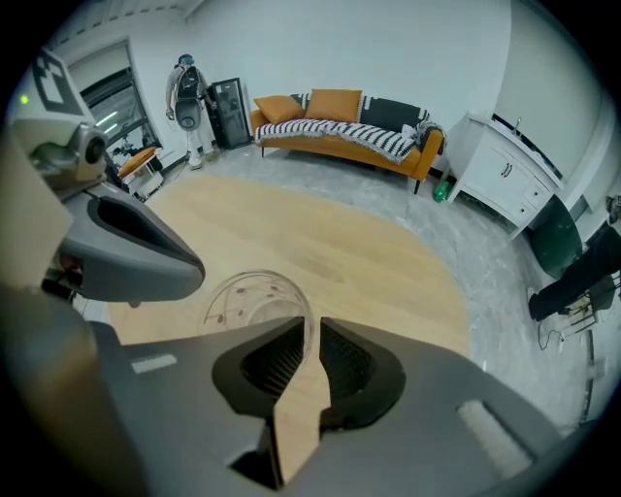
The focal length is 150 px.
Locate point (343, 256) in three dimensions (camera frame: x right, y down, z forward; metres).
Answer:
(0.045, 0.017, 0.217)

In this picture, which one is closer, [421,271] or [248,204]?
[421,271]

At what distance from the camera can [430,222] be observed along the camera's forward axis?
0.850 meters

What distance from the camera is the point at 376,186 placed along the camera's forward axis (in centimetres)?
107.6

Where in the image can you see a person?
(184, 91)

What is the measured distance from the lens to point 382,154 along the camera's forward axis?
2.876ft

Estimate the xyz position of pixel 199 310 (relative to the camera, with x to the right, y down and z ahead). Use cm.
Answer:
(-16.1, 9.2, 16.6)

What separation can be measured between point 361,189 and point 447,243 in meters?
0.720

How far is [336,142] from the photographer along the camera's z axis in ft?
3.209

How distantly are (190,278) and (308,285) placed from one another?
142 millimetres

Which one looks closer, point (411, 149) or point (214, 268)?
point (214, 268)

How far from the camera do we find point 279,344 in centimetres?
7.3

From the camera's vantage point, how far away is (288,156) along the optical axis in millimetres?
1454

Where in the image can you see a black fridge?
[228, 98]

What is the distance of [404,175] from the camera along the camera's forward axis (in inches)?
47.28

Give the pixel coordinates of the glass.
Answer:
(255, 297)

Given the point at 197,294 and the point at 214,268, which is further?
the point at 214,268

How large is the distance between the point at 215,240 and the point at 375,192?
1100 millimetres

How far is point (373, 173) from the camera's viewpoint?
1202 mm

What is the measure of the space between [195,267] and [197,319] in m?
0.153
